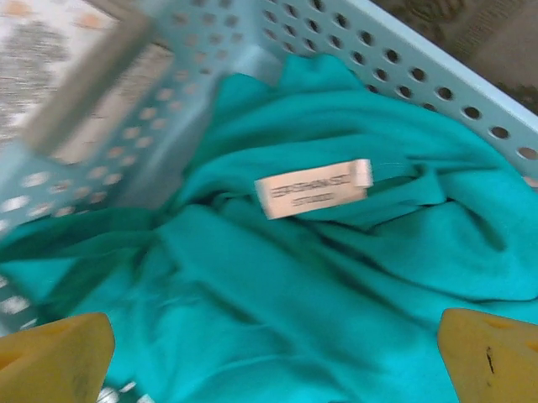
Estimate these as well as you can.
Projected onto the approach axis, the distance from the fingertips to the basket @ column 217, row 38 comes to 14.5 cm.
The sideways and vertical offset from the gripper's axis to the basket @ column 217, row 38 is 3.2 cm left and 7.8 cm up.
